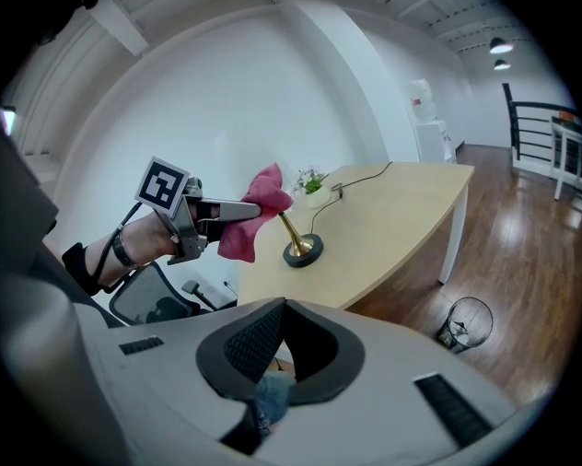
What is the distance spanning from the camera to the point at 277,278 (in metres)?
0.39

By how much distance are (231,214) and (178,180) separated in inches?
3.66

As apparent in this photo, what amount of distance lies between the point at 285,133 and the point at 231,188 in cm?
63.7

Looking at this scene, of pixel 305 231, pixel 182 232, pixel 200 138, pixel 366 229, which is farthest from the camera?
pixel 200 138

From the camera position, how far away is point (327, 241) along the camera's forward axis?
1.389 ft

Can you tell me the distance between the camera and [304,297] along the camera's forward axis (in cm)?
30.0

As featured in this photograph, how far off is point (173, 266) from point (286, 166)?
55.54 inches

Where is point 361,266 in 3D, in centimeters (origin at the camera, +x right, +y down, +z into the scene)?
(15.8, 7.6, 28.9)

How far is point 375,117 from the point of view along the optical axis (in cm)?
84.6

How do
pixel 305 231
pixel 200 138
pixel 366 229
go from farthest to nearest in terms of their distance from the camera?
1. pixel 200 138
2. pixel 305 231
3. pixel 366 229

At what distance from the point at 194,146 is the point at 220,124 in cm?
26.9

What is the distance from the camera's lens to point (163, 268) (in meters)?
1.05

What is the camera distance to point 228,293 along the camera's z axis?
129.5cm

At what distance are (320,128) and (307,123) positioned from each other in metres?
0.12

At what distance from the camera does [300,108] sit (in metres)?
0.93

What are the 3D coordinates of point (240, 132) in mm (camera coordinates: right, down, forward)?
(-391, -792, 903)

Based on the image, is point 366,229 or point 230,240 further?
point 366,229

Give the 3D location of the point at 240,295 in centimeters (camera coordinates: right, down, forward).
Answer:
(-15.8, 19.8, 40.3)

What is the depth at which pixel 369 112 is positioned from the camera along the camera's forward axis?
0.85m

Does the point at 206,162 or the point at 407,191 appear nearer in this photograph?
the point at 407,191

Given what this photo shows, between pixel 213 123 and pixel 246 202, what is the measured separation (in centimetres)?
112.6

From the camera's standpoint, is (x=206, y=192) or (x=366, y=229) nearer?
(x=366, y=229)

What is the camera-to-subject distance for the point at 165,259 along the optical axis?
103.8 cm
